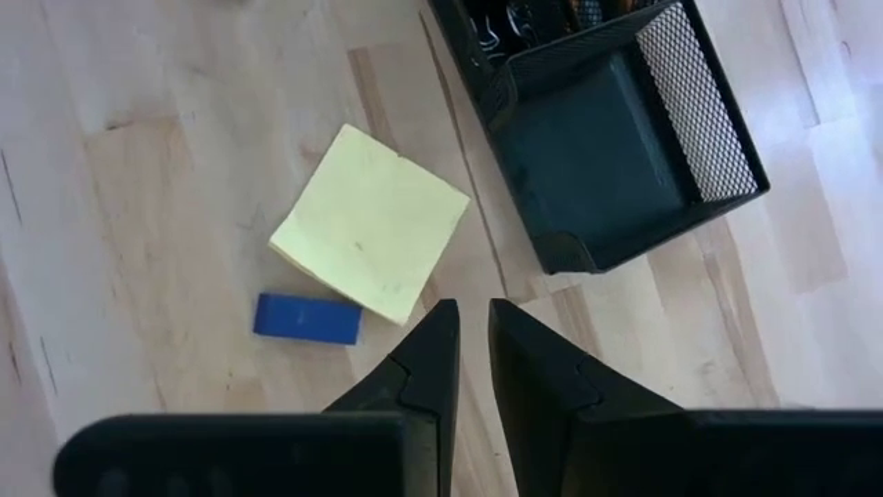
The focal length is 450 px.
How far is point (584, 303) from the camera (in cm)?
24.9
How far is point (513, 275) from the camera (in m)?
0.243
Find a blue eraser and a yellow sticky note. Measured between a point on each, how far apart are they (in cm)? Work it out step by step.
Blue eraser: at (298, 318), depth ≈ 21.5 cm
Yellow sticky note: at (366, 229), depth ≈ 22.8 cm
Offset across the image ≈ 5.3 cm
Depth offset = 22.8 − 21.5 = 1.3 cm
Distance = √(offset across the image² + depth offset²) = √(5.3² + 1.3²) = 5.5 cm
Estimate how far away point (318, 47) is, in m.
0.231
